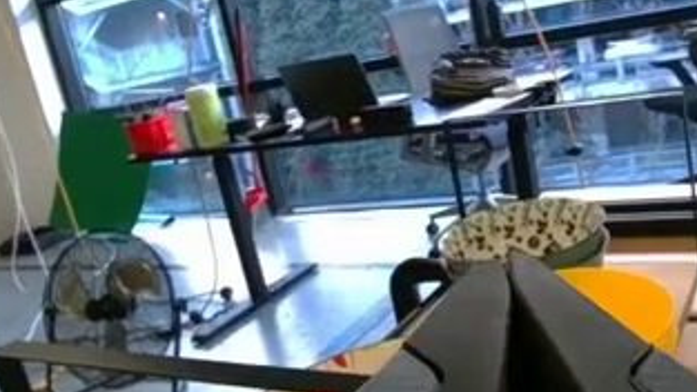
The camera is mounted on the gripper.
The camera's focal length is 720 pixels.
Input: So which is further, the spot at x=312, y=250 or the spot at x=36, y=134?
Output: the spot at x=36, y=134
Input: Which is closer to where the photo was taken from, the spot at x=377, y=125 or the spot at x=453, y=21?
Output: the spot at x=377, y=125
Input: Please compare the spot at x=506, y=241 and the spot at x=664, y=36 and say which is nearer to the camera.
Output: the spot at x=506, y=241
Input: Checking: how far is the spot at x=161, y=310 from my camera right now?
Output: 9.3 feet
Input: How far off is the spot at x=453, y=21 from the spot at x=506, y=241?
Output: 10.0 feet
